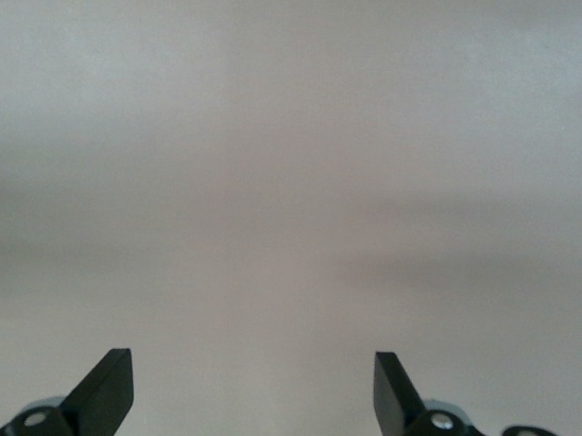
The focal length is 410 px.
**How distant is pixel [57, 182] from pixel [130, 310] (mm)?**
200 mm

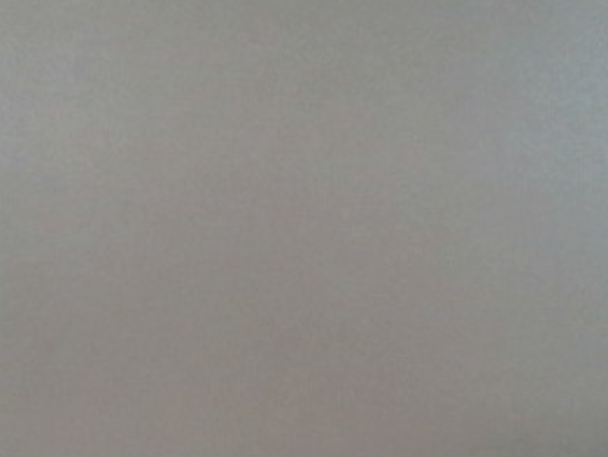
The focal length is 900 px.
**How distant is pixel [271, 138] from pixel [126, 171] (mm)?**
90 mm

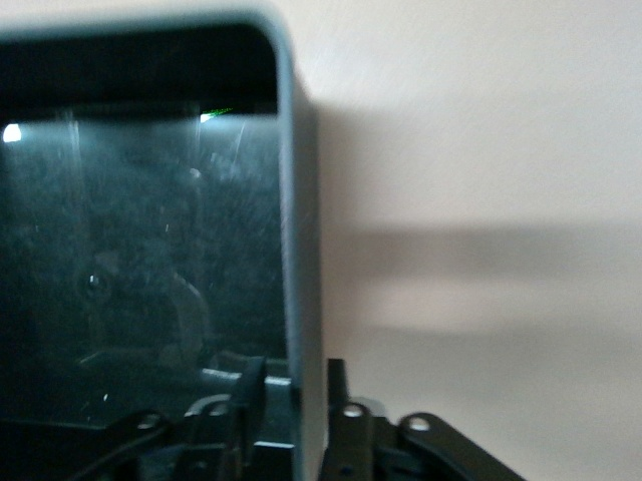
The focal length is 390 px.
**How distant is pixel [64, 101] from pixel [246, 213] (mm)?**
123 mm

